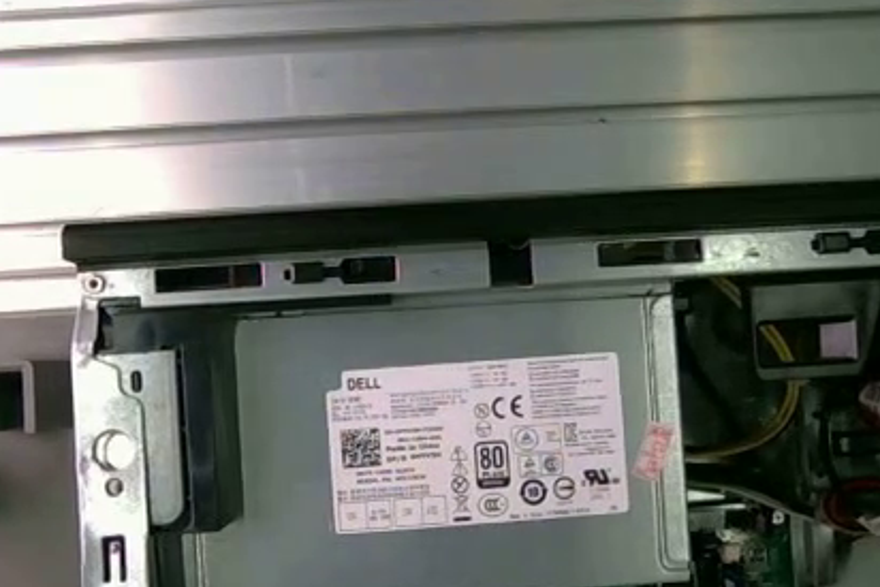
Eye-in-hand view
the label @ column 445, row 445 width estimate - 4 cm
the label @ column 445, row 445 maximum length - 8 cm
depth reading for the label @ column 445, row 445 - 22 cm
